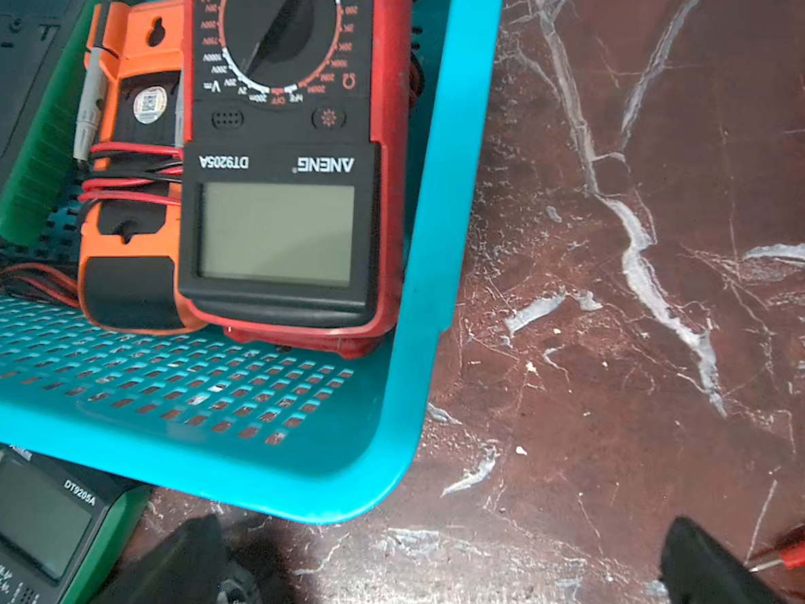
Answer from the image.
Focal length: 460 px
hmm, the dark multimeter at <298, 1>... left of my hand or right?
Left!
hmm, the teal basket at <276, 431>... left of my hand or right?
Left!
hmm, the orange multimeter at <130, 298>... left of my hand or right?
Left!
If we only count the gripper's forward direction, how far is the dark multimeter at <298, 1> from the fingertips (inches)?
It's 4.9 in.
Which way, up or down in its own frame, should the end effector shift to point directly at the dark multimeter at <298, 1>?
To aim directly at the dark multimeter at <298, 1>, the end effector must shift, in its own frame, up.
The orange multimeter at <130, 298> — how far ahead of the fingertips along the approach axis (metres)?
I'd say 0.134 m.
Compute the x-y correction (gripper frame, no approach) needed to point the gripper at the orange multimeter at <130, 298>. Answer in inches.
It's 6.0 in left and 0.8 in down in the gripper's frame.
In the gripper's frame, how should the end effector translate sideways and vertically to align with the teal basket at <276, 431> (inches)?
The alignment correction needed for the teal basket at <276, 431> in the gripper frame is 2.3 in left and 1.3 in down.
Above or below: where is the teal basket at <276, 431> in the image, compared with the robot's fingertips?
The teal basket at <276, 431> appears above the robot's fingertips in the image.
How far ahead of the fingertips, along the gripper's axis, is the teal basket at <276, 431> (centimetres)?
Approx. 6.4 cm.
